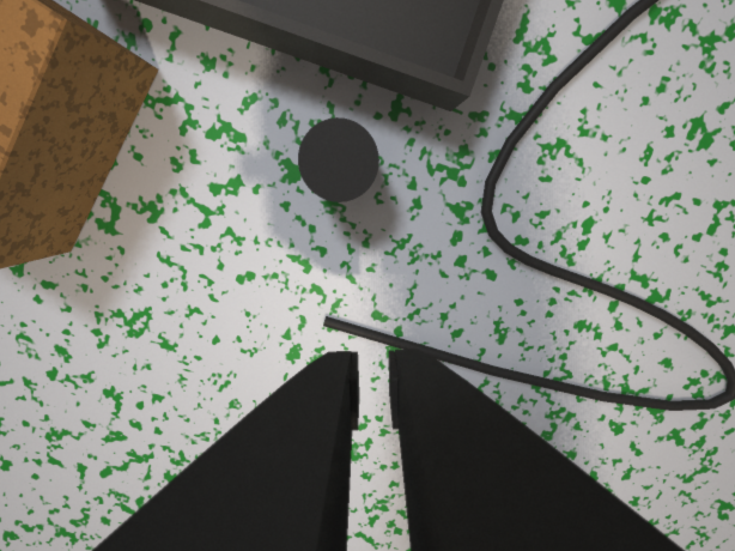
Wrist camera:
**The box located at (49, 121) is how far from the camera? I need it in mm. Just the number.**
131

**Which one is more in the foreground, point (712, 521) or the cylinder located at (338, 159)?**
cylinder located at (338, 159)

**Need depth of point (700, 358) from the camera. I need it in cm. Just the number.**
20.3

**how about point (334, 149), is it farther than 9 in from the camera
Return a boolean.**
False

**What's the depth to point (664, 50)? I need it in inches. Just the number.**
6.6

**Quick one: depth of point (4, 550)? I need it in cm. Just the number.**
22.7

